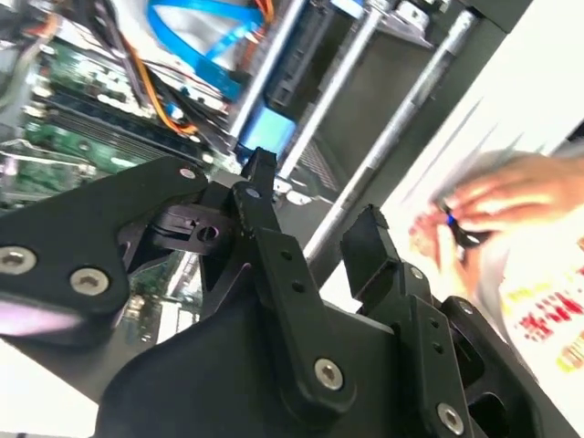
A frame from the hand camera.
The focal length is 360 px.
Checking: how far is the spot at pixel (72, 181) from my camera right now? Roughly is fine.
roughly 0.35 meters
Is the spot at pixel (365, 52) at a shallower depth than the spot at pixel (334, 396)? Write 1 for yes and 0 for no.
0
Would the spot at pixel (364, 252) be more than 0.2 meters from the camera in this shot? Write 1 for yes and 0 for no.
0
how much further is the spot at pixel (107, 155) than the spot at pixel (241, 372) from the cam
Roughly is fine.
roughly 0.28 meters
